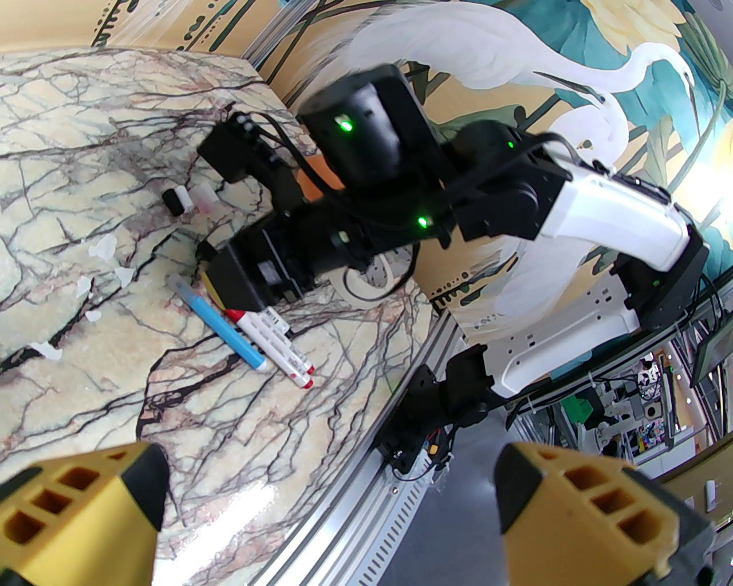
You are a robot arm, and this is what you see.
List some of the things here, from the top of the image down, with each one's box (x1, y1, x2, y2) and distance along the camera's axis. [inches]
- torn white paper piece: [88, 234, 117, 261]; 12.6 in
- torn white paper piece: [115, 267, 134, 288]; 12.8 in
- torn white paper piece: [76, 276, 92, 298]; 11.4 in
- white marker: [226, 310, 313, 389]; 15.3 in
- torn white paper piece: [29, 342, 62, 361]; 9.3 in

